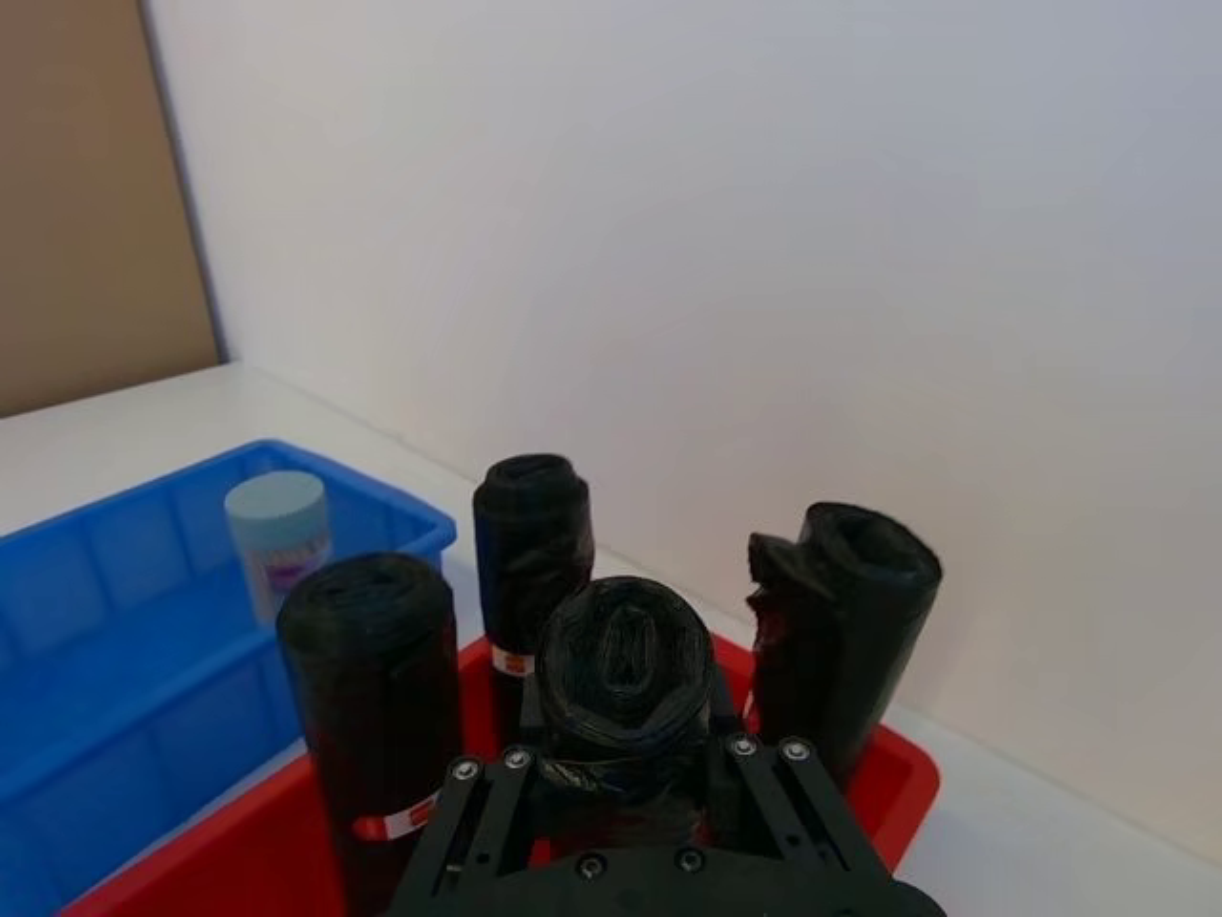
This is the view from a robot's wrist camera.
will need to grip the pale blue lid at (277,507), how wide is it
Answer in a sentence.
The physical width of the pale blue lid at (277,507) comes out to 48 millimeters.
